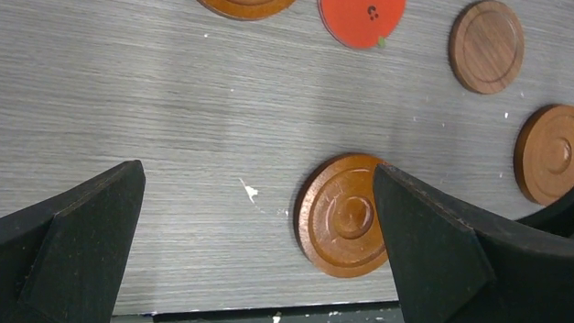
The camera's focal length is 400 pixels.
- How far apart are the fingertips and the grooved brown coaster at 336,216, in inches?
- About 8.2 inches.
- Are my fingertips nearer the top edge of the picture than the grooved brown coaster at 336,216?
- Yes.
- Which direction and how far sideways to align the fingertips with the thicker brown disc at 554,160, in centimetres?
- Right: 31.5 centimetres.
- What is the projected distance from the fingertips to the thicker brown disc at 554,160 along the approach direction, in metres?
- About 0.154 metres.
